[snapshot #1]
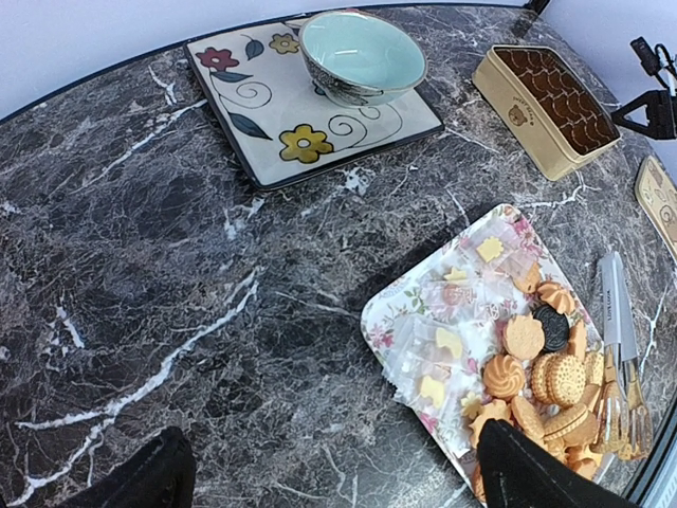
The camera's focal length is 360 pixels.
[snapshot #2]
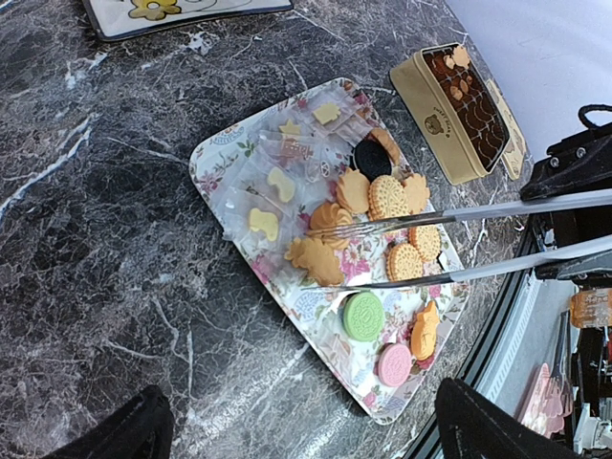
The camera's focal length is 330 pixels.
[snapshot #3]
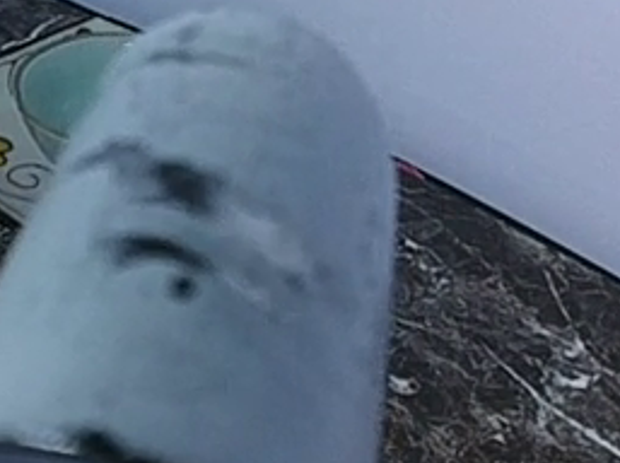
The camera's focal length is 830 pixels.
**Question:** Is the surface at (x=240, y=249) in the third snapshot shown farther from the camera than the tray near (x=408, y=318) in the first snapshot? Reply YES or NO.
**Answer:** NO

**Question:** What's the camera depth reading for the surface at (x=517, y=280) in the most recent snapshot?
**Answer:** Approx. 500 millimeters

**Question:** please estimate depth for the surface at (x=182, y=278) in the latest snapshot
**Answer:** Approx. 55 millimeters

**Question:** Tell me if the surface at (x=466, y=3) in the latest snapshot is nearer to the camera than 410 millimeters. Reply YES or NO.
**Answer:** NO

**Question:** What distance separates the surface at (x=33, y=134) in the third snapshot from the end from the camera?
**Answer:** Approx. 264 millimeters

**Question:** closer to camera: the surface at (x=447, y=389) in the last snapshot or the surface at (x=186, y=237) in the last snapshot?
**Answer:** The surface at (x=186, y=237) in the last snapshot

